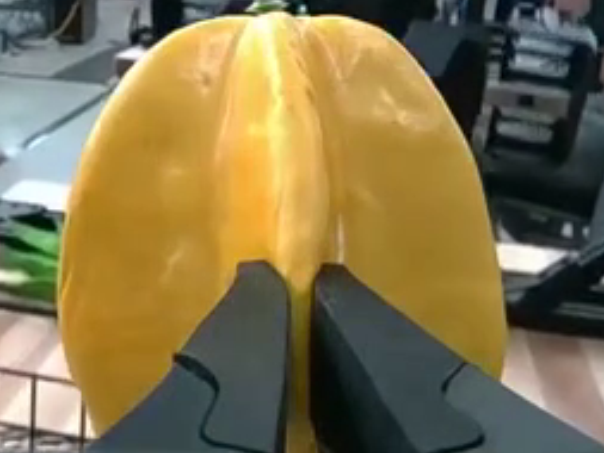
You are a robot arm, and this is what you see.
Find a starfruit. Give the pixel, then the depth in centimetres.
[292, 220], 10.6 centimetres
